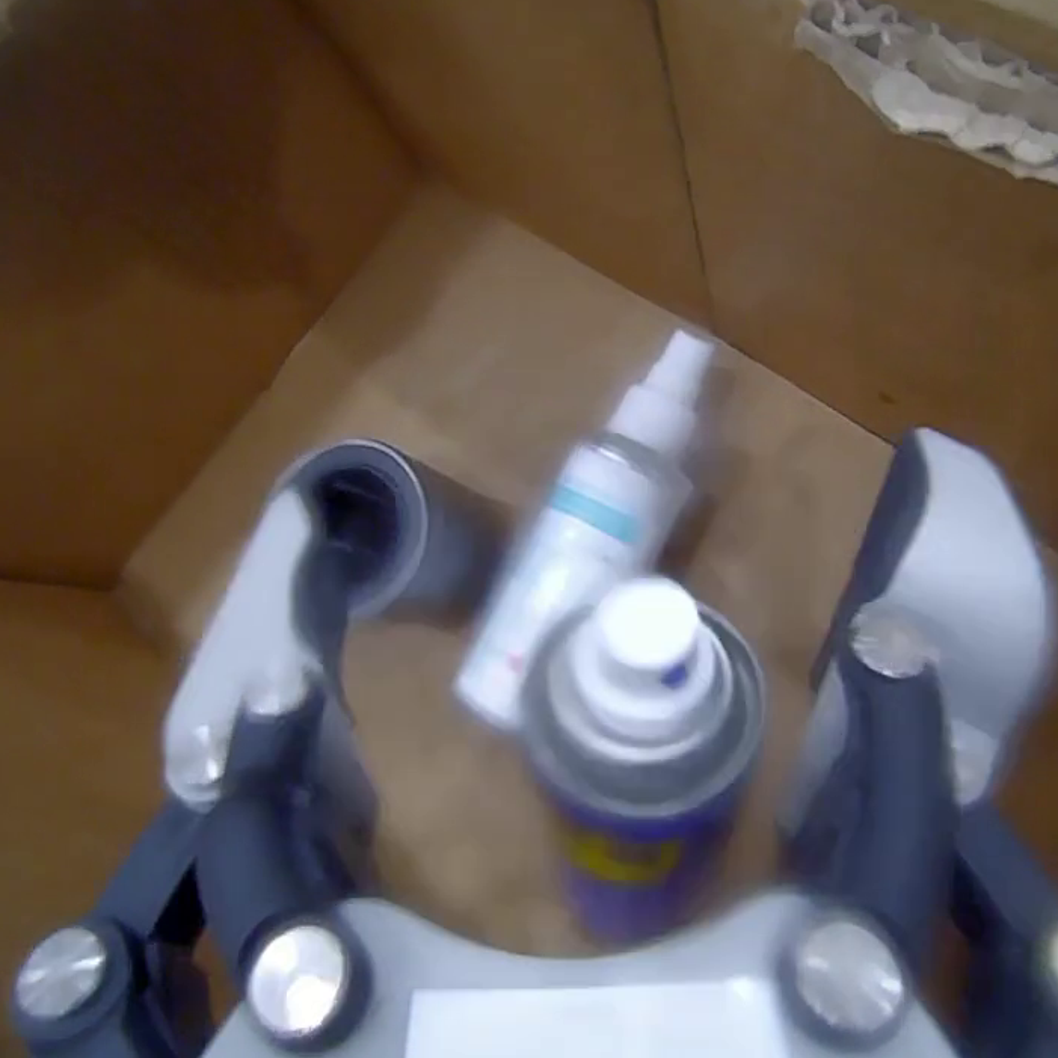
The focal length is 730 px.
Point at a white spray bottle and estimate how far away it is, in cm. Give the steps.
Location: (590, 535)
Edges: (478, 715), (716, 351)
Span in pixels = √((716 - 478)² + (715 - 351)²) = 435 px
Real span ≈ 13.5 cm
Depth = focal length · real span / span in pixels = 730 · 13.5 / 435 = 22.7 cm
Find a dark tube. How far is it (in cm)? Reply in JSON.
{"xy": [390, 529], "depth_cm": 20.1}
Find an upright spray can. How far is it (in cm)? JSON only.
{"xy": [646, 761], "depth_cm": 10.2}
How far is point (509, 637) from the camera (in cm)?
21.4
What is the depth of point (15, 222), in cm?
19.4
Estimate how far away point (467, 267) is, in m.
0.288
